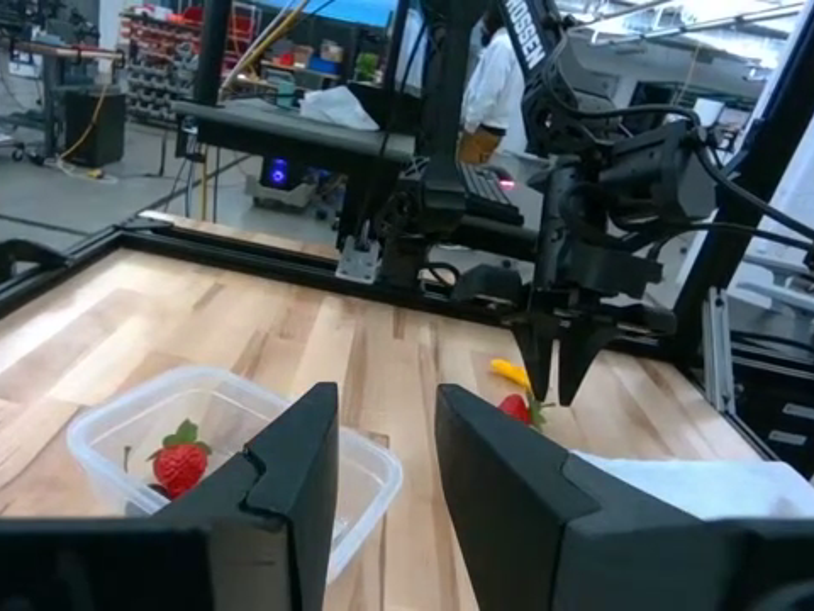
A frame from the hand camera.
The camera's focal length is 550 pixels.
For alignment with the red strawberry @ 182,460, the direction of travel is left.
Aligning the fingers with the red strawberry @ 182,460, as seen in the wrist camera, takes a vertical move of 14.4 centimetres down.
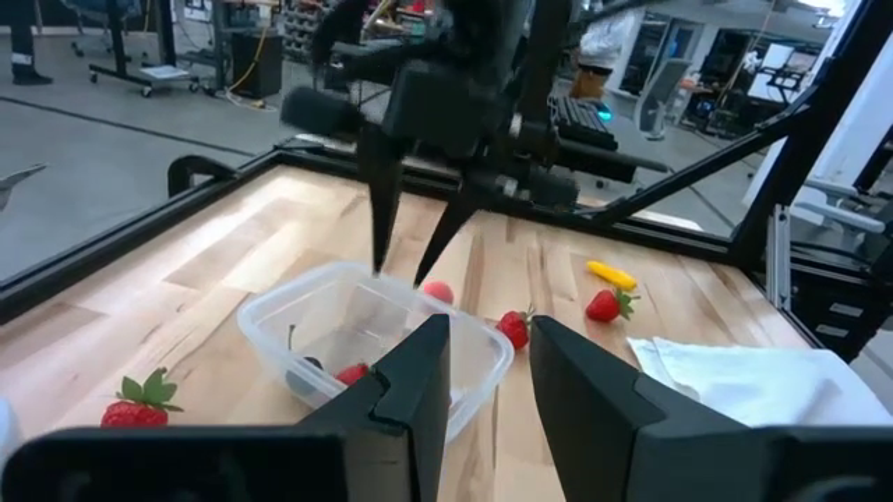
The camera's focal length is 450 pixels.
For alignment with the red strawberry @ 141,410, the direction of travel is left.
Aligning the fingers with the red strawberry @ 141,410, as seen in the wrist camera, takes a vertical move of 12.5 centimetres down.
